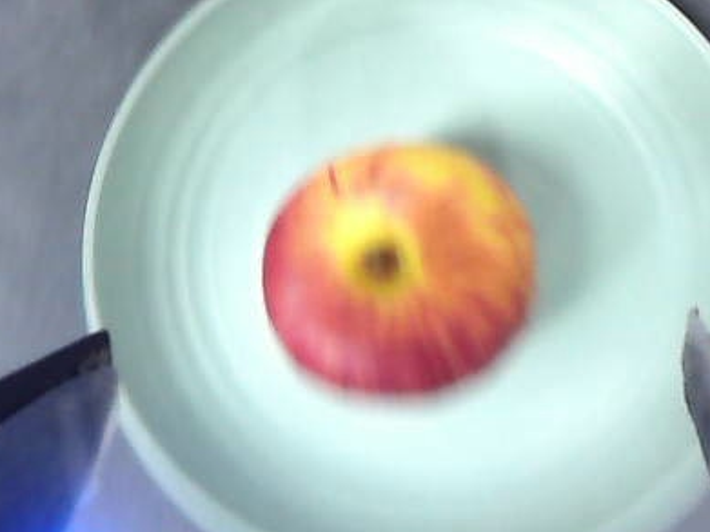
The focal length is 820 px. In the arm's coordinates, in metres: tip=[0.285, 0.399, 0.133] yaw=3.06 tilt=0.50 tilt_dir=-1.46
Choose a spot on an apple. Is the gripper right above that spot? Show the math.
Apple: pixel (400, 255)
Spot straight below the gripper: (430, 337)
Gap right in the image ≈ -0.008 m
Gap up in the image ≈ 0.019 m
Image right, in the arm's axes = (cos(yaw), sin(yaw)) = (cos(3.06), sin(3.06)) = (-0.997, 0.082)
Image up, in the arm's axes = (-sin(yaw), cos(yaw)) = (-0.082, -0.997)
Move = gap right · image right + gap up · image up = -0.008 · (-0.997, 0.082) + 0.019 · (-0.082, -0.997) = (0.006, -0.020) m
Target = tip + move = (0.285, 0.399) + (0.006, -0.020) = (0.291, 0.379) m
Length of the move = √(0.006² + (-0.020)²) = 0.021 m
Lined up (within 0.02 m)? 0.021 ≥ 0.02, so no
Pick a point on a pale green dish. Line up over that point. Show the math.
Pale green dish: pixel (485, 35)
Spot straight below the gripper: (430, 337)
Gap right in the image ≈ 0.012 m
Gap up in the image ≈ 0.088 m
Image right, in the arm's axes = (cos(yaw), sin(yaw)) = (cos(3.06), sin(3.06)) = (-0.997, 0.082)
Image up, in the arm's axes = (-sin(yaw), cos(yaw)) = (-0.082, -0.997)
Move = gap right · image right + gap up · image up = 0.012 · (-0.997, 0.082) + 0.088 · (-0.082, -0.997) = (-0.019, -0.087) m
Target = tip + move = (0.285, 0.399) + (-0.019, -0.087) = (0.266, 0.312) m
Length of the move = √((-0.019)² + (-0.087)²) = 0.089 m
Already lined up (within 0.02 m)? 0.089 ≥ 0.02, so no
